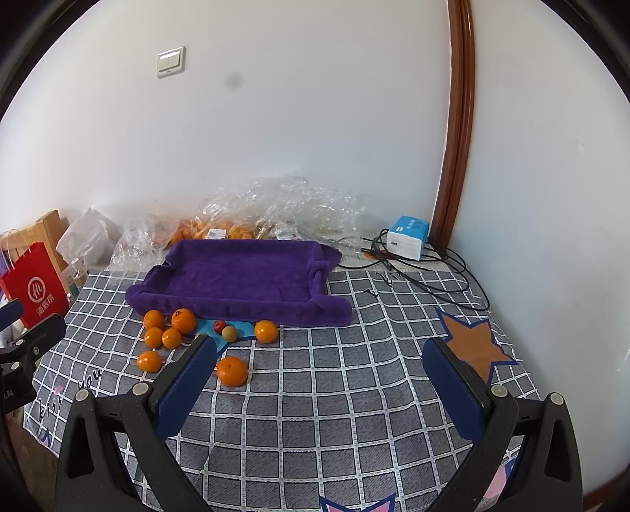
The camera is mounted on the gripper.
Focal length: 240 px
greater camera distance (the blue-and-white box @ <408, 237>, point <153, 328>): blue-and-white box @ <408, 237>
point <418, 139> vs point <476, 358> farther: point <418, 139>
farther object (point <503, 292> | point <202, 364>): point <503, 292>
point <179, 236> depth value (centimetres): 55.8
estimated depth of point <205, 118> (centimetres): 50.5
